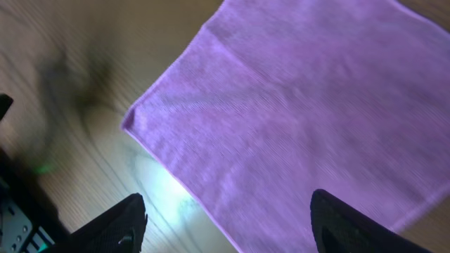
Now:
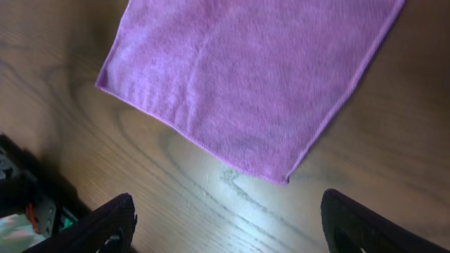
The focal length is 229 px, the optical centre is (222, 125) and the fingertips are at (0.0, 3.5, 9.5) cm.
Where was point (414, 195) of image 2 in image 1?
out of view
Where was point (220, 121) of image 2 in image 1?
[249, 218]
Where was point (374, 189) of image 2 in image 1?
out of view
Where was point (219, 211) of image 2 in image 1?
out of view
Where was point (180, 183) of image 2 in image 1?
out of view
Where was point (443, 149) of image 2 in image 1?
out of view
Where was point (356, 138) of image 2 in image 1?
out of view
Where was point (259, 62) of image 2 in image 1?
[303, 188]
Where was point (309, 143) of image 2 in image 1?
out of view
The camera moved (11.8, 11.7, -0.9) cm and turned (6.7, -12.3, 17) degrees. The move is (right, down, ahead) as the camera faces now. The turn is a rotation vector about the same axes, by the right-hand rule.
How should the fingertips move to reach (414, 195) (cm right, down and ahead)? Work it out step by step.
Match in image 1: out of view, so can't triangulate
Depth ~ 16.3 cm
Right of the camera ~ 13.8 cm
Down from the camera ~ 5.1 cm
Offset = (right, down, depth) - fingertips = (13.8, 5.1, 16.3) - (0.0, 3.5, 9.5) = (13.8, 1.6, 6.8) cm
Would the fingertips close on that exact spot? no
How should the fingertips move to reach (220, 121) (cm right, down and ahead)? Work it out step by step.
Match in image 1: (249, 218)
Lens distortion: small
Corrected for the turn = (249, 218) rotated by (-6.7, 12.3, -17) degrees = (338, 237)
Parallax in x = 338 - 220 = 118 px
Pixels from centre = 338 - 222 = 116 px
Depth = (focal length * move right - pixels from centre * move ahead) / parallax = (229 * 11.8 - 116 * (-0.9)) / 118 = (2702.2 - (-104.4)) / 118 = 2806.6 / 118 = 23.8 cm
Right of the camera = (x - centre x) * depth / focal length = (220 - 222) * 23.8 / 229 = -0.2 cm
Down from the camera = (y - centre y) * depth / focal length = (121 - 125) * 23.8 / 229 = -0.4 cm
Offset = (right, down, depth) - fingertips = (-0.2, -0.4, 23.8) - (0.0, 3.5, 9.5) = (-0.2, -3.9, 14.3) cm
Would the fingertips close on that exact spot? no
